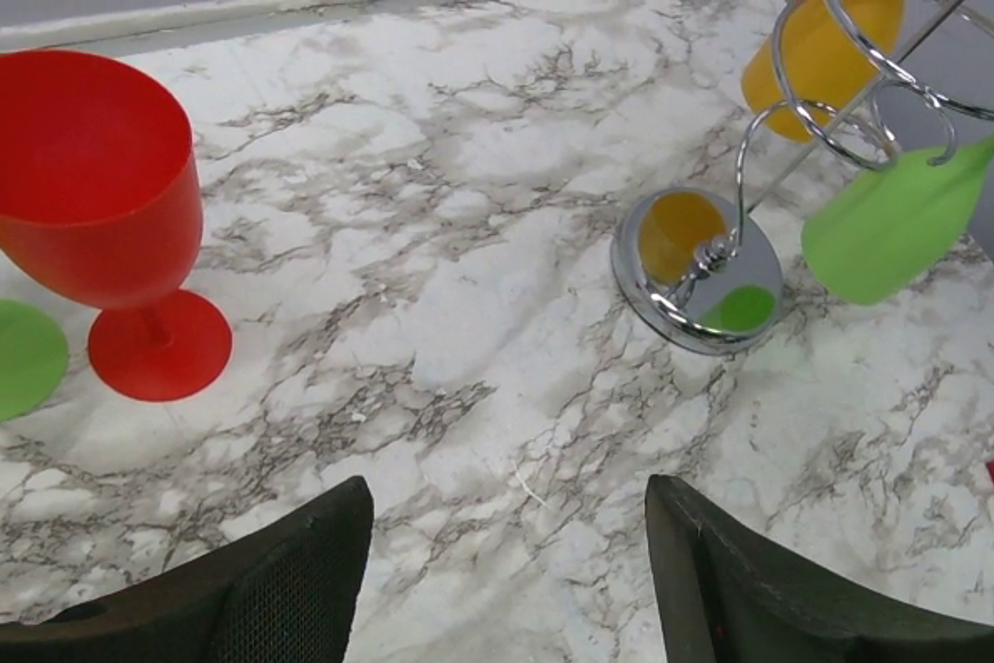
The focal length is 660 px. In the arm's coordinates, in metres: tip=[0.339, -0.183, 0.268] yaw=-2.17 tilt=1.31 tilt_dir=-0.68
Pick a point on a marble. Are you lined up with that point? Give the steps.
Marble: pixel (421, 174)
Going straight down, the gripper lands at: (393, 620)
Offset right in the picture ≈ -0.008 m (as if seen from straight overhead; perspective puts the point's pixel right of the landing spot)
Offset up in the picture ≈ 0.314 m
Picture right, in the arm's axes = (cos(yaw), sin(yaw)) = (cos(-2.17), sin(-2.17)) = (-0.564, -0.826)
Picture up, in the arm's axes = (-sin(yaw), cos(yaw)) = (0.826, -0.564)
Move = offset right × picture right + offset up × picture up = -0.008 × (-0.564, -0.826) + 0.314 × (0.826, -0.564) = (0.264, -0.170) m
New position = tip + move = (0.339, -0.183) + (0.264, -0.170) = (0.603, -0.353) m
Length of the move = √(0.264² + (-0.170)²) = 0.314 m
Lined up (within 0.02 m)? 0.314 ≥ 0.02, so no
